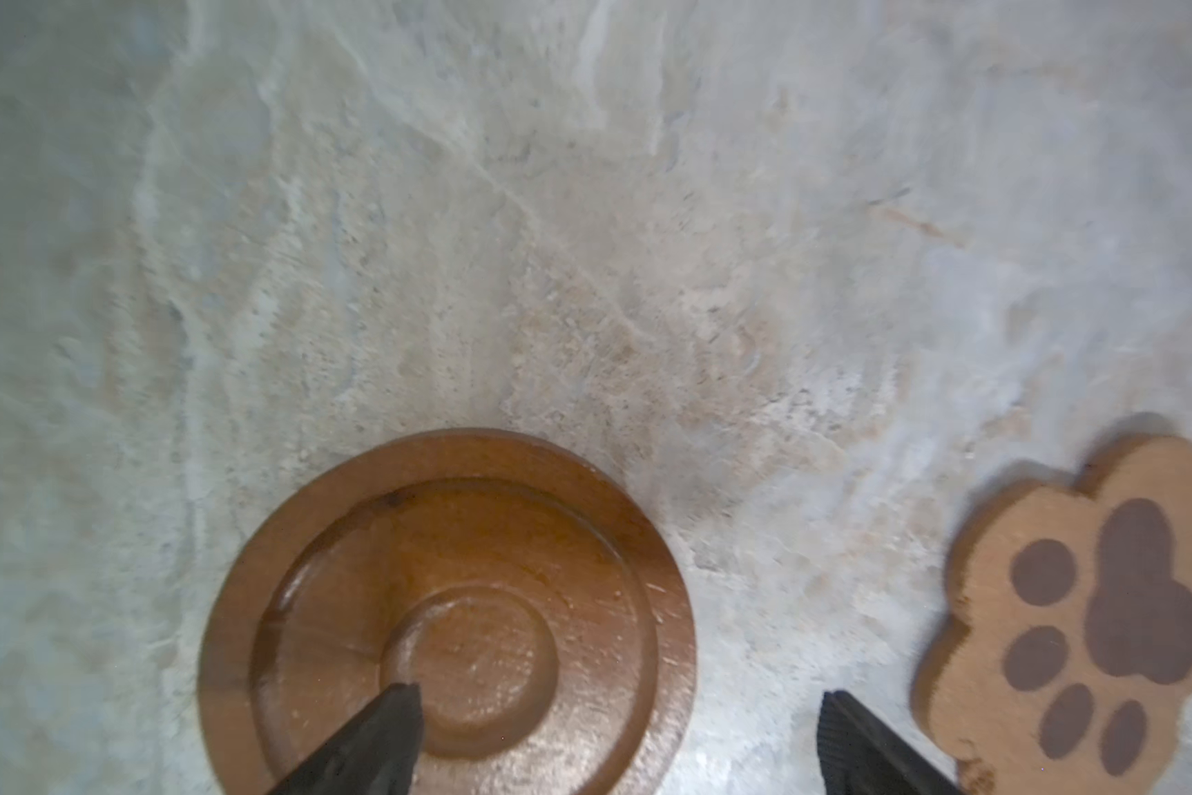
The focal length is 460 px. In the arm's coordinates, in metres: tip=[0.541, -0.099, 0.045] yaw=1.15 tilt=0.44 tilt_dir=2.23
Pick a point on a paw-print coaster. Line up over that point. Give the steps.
Paw-print coaster: pixel (1097, 579)
Where the gripper would land: (610, 644)
Offset right in the picture ≈ 0.151 m
Offset up in the picture ≈ 0.004 m
Picture right, in the arm's axes = (cos(yaw), sin(yaw)) = (cos(1.15), sin(1.15)) = (0.408, 0.913)
Picture up, in the arm's axes = (-sin(yaw), cos(yaw)) = (-0.913, 0.408)
Move = offset right * picture right + offset up * picture up = 0.151 * (0.408, 0.913) + 0.004 * (-0.913, 0.408) = (0.058, 0.139) m
New position = tip + move = (0.541, -0.099) + (0.058, 0.139) = (0.599, 0.040) m
Length of the move = sqrt(0.058^2 + 0.139^2) = 0.151 m
Lined up before the move (within 0.02 m)? 0.151 >= 0.02, so no
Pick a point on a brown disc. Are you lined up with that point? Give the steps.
Brown disc: pixel (462, 565)
Where the gripper would land: (610, 644)
Offset right in the picture ≈ -0.034 m
Offset up in the picture ≈ 0.022 m
Picture right, in the arm's axes = (cos(yaw), sin(yaw)) = (cos(1.15), sin(1.15)) = (0.408, 0.913)
Picture up, in the arm's axes = (-sin(yaw), cos(yaw)) = (-0.913, 0.408)
Move = offset right * picture right + offset up * picture up = -0.034 * (0.408, 0.913) + 0.022 * (-0.913, 0.408) = (-0.034, -0.022) m
New position = tip + move = (0.541, -0.099) + (-0.034, -0.022) = (0.507, -0.121) m
Length of the move = sqrt((-0.034)^2 + (-0.022)^2) = 0.040 m
Lined up (within 0.02 m)? 0.040 >= 0.02, so no
